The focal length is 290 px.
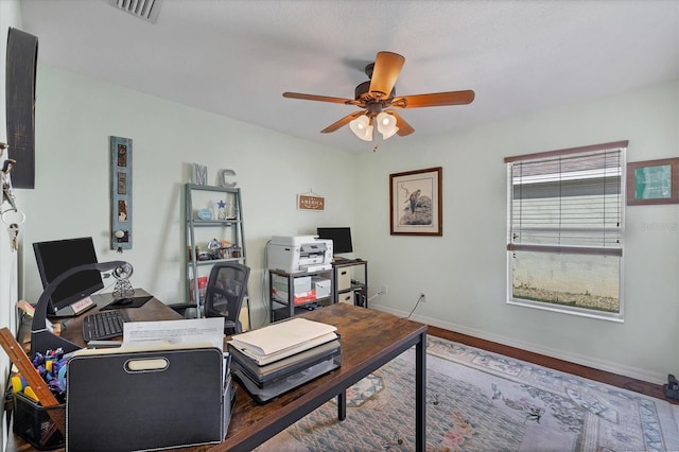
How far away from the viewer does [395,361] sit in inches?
105

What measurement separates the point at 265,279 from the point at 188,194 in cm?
126

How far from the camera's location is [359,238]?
4453 millimetres

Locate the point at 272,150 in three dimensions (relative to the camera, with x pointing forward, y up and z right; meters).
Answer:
(3.40, 0.88, -0.78)

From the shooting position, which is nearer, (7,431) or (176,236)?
(7,431)

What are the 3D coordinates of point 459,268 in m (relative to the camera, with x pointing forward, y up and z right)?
(3.37, -0.49, 1.38)

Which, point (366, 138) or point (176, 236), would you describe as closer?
point (366, 138)

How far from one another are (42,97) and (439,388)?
3.54 m

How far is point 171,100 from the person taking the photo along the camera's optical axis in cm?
260

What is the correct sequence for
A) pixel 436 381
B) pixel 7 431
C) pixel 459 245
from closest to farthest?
pixel 7 431 → pixel 436 381 → pixel 459 245

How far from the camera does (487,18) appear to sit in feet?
5.05

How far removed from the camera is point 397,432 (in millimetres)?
1803

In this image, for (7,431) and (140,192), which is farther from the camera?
(140,192)

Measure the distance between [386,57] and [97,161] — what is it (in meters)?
2.26

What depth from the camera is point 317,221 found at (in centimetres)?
395

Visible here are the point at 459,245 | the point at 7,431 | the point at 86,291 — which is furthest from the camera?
the point at 459,245

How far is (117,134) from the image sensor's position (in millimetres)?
2344

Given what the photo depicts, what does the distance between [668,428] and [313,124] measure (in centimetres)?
358

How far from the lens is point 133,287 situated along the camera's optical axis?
95.7 inches

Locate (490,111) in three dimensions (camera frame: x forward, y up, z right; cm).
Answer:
(284, 111, 147)

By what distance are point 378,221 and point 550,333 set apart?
2.30 m

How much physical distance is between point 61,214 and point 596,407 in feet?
13.1

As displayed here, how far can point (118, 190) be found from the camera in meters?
2.33
